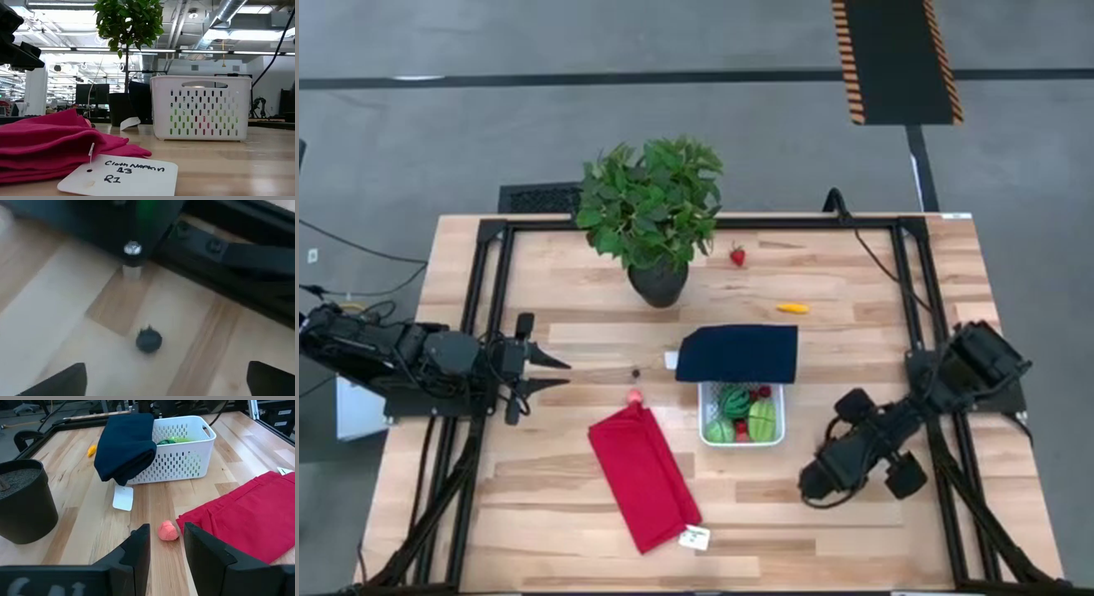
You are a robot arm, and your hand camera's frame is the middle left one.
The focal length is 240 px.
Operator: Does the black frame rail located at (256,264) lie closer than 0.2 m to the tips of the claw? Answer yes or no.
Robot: yes
